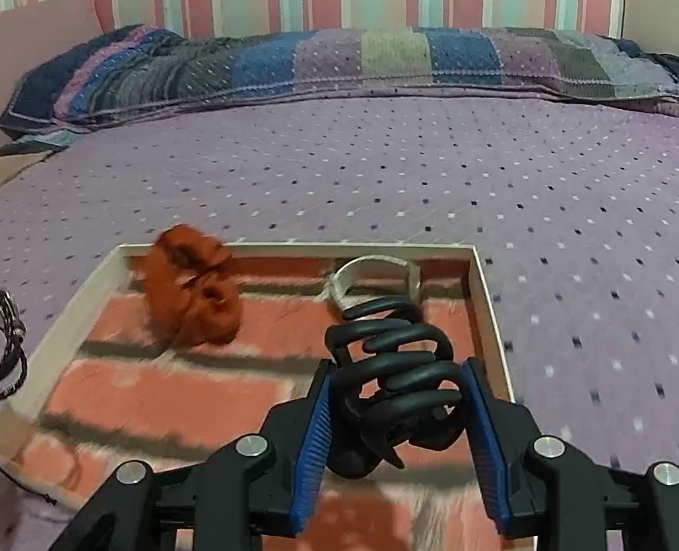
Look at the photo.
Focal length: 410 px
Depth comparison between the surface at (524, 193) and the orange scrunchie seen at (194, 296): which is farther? My answer is the surface at (524, 193).
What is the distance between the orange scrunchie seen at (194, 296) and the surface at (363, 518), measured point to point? About 187 millimeters, straight-line.
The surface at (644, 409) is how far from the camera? 198 millimeters or so.
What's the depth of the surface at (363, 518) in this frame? The surface at (363, 518) sits about 181 millimeters away.
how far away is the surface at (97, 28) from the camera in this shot It's roughly 1374 millimeters from the lens.
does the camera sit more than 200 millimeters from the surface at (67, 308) Yes
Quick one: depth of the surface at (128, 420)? 236 millimeters from the camera.
